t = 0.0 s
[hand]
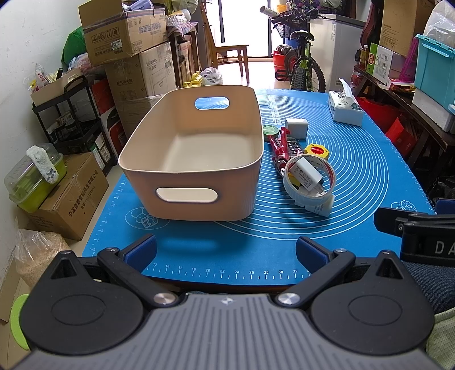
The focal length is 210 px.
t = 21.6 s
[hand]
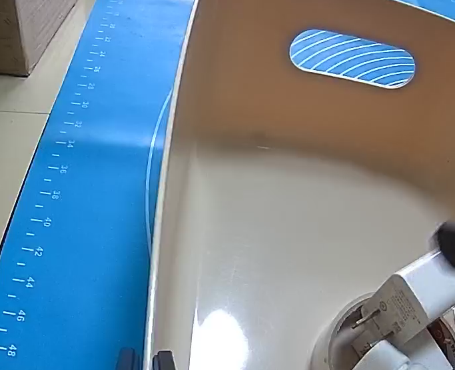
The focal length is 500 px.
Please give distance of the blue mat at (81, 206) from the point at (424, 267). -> around 19.3 cm
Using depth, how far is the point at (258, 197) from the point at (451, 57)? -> around 15.3 cm
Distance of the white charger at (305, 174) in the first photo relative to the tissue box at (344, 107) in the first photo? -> around 35.8 cm
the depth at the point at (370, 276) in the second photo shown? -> around 28.6 cm
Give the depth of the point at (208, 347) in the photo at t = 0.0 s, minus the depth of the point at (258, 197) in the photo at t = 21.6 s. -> -26.8 cm
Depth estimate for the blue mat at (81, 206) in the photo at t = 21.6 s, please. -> around 28.6 cm
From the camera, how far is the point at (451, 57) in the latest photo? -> around 28.3 cm
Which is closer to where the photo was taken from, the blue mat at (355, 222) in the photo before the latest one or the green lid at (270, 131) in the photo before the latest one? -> the blue mat
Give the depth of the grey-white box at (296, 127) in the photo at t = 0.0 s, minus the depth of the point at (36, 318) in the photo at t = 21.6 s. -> 22.4 cm
